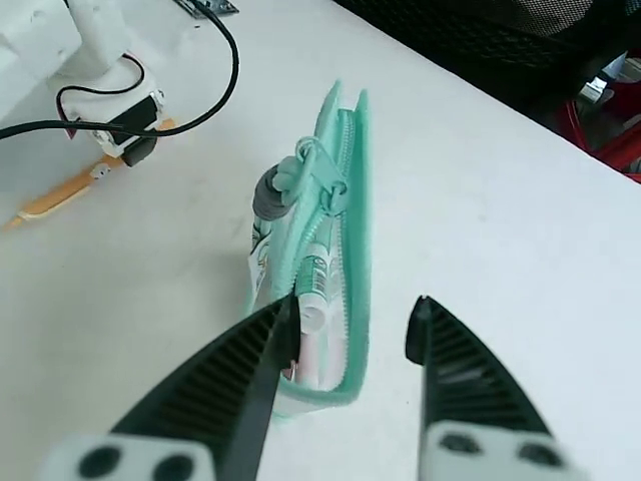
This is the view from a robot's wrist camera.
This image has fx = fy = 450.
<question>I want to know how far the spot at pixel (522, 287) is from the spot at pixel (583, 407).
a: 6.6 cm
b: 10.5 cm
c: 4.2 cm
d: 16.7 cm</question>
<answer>b</answer>
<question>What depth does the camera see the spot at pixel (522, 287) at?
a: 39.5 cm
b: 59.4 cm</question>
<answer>a</answer>
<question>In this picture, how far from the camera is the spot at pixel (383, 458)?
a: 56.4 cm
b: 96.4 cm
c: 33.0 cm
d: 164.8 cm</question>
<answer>c</answer>
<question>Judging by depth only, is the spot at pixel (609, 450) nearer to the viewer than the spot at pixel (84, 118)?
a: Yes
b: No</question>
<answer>b</answer>
